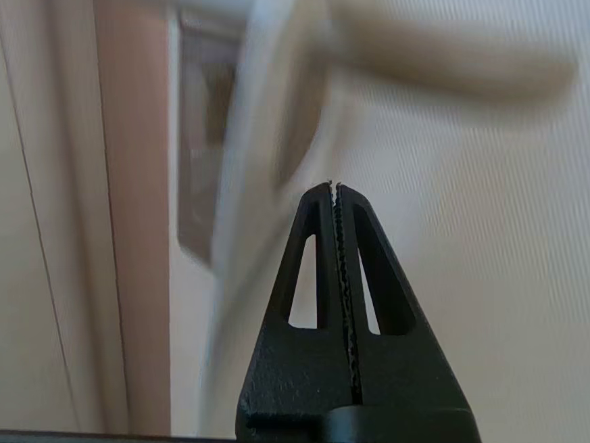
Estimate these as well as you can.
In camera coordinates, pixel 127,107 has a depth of 20.2in.
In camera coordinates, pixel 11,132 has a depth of 18.4in.
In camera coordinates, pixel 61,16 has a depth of 18.9in.
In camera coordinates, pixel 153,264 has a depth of 23.0in.
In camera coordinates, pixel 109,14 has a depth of 18.9in.
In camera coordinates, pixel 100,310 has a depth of 28.2in.
